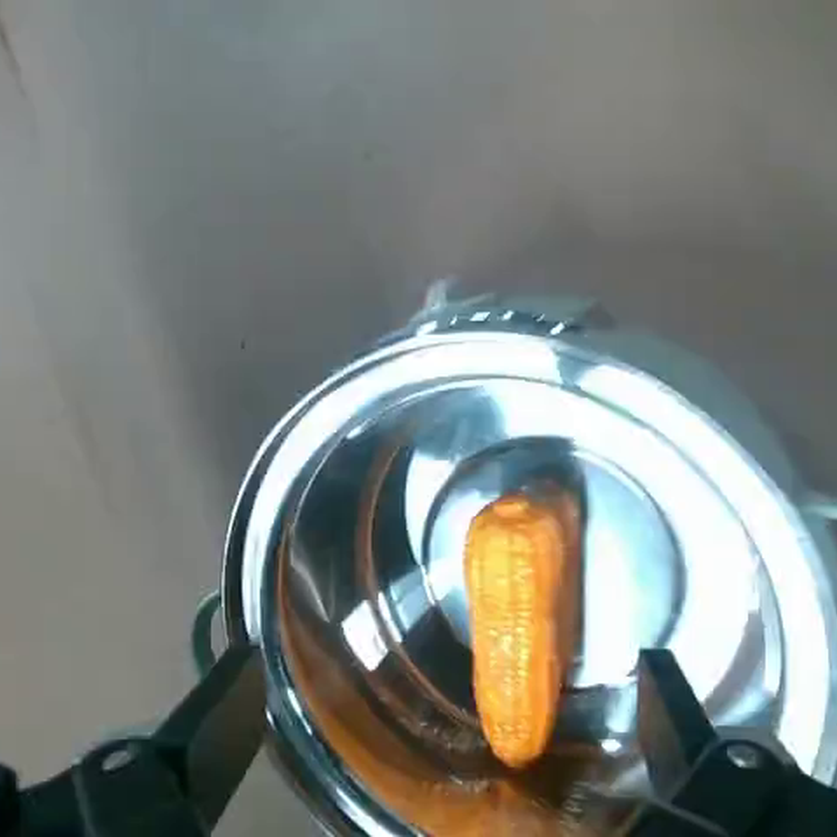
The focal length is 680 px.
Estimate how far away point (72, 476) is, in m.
0.485
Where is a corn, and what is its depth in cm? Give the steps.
Location: (515, 621)
Edges: (521, 489), (527, 765)
Size in the image = sqrt((527 - 521)^2 + (765 - 489)^2) = 276 px
True size: about 12.9 cm
Distance from the camera = focal length * true size / size in the image = 680 * 12.9 / 276 = 31.8 cm
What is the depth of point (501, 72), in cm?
35.0
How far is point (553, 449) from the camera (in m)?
0.315
